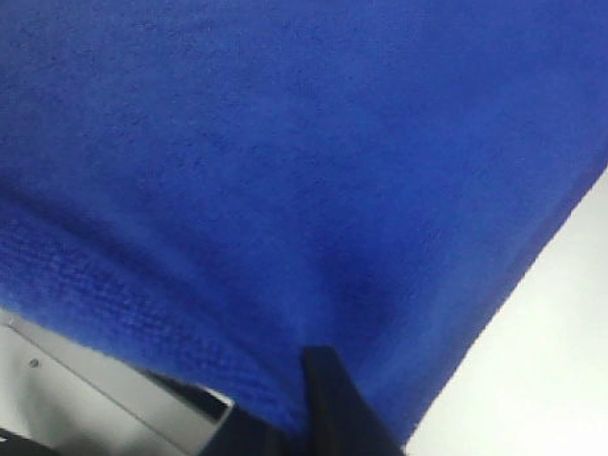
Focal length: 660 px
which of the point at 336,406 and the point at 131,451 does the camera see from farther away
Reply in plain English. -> Between the point at 336,406 and the point at 131,451, the more distant from the lens is the point at 131,451.
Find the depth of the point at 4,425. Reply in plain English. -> The z-distance from the camera to the point at 4,425 is 67.1 cm.
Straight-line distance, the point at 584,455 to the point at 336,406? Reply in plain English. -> Going straight from the point at 584,455 to the point at 336,406 covers 28.2 cm.
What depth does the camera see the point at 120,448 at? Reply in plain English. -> In this image, the depth of the point at 120,448 is roughly 62.7 cm.
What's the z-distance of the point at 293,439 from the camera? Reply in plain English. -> The distance from the camera to the point at 293,439 is 9.2 cm.
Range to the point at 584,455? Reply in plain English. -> The camera is separated from the point at 584,455 by 32.8 cm.
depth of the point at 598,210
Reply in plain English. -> The distance between the lens and the point at 598,210 is 31.6 cm.
